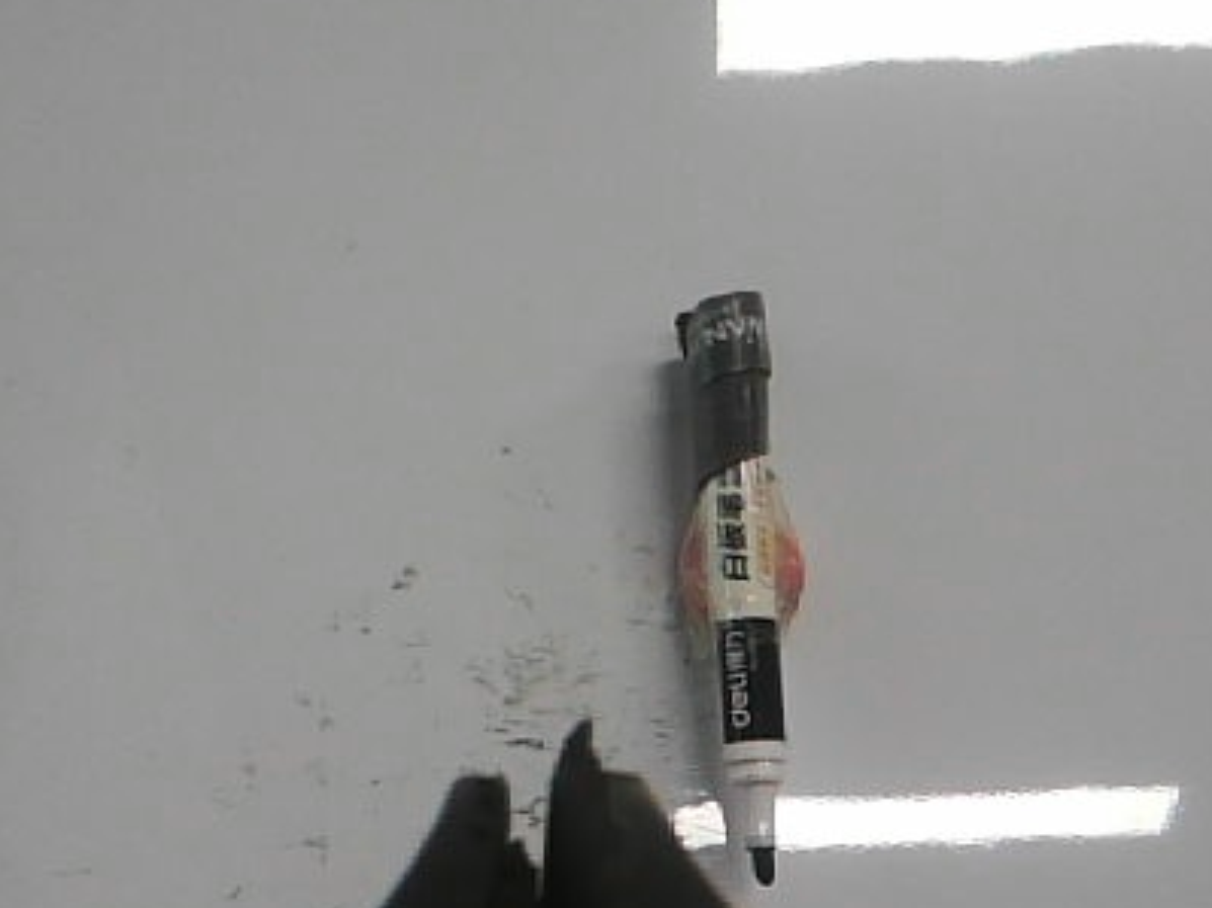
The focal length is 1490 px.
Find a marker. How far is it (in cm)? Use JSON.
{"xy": [739, 551], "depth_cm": 33.9}
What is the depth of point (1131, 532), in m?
0.365
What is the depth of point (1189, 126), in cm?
38.8
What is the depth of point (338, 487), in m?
0.371
